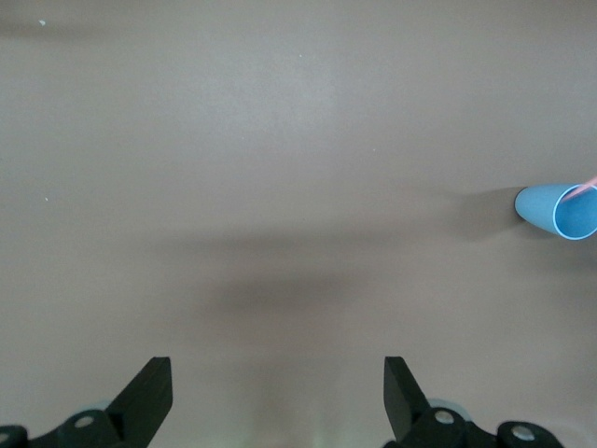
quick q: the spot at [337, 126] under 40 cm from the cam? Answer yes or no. No
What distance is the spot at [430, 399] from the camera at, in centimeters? About 66.4 cm
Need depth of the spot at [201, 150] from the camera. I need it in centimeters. About 53.5 cm
